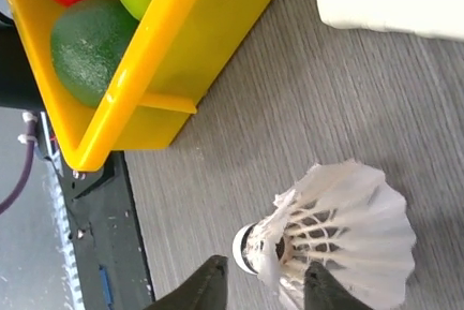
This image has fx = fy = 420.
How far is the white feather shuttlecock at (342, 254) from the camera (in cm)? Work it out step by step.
Physical size ≈ 6.2 cm
Endpoints: (286, 192), (391, 308)
Size in pixels = √((391 − 286)² + (308 − 192)²) = 156 px
Distance = focal length × physical size / size in pixels = 420 × 6.2 / 156 = 16.7 cm
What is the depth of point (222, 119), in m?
0.241
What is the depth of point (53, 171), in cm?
39.6
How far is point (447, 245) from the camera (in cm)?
16.2
